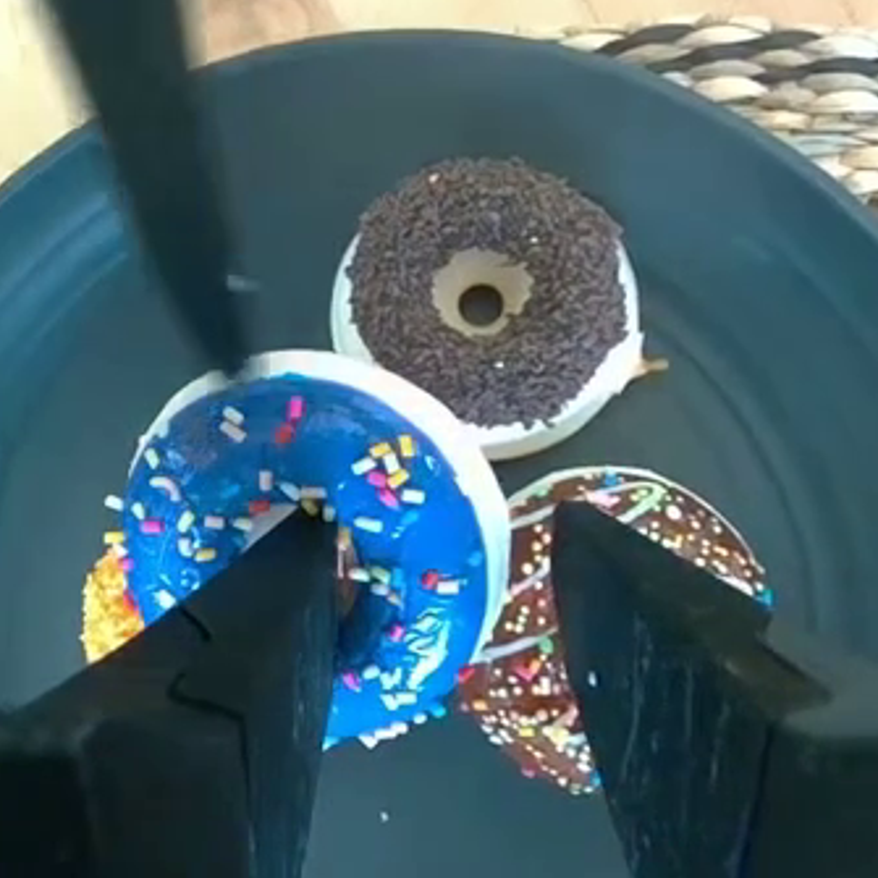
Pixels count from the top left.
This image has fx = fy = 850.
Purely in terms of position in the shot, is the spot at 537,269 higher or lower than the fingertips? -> The spot at 537,269 is higher in the shot.
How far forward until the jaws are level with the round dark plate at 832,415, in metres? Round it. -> Estimated 0.03 metres.
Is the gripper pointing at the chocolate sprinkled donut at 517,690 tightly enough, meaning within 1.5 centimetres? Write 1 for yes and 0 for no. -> 0
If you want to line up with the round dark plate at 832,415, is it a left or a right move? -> The answer is right.
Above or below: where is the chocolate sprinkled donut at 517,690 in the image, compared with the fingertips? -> In the image, the chocolate sprinkled donut at 517,690 is below the fingertips.
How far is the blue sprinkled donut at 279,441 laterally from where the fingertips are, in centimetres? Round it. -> Roughly 2 centimetres to the left.
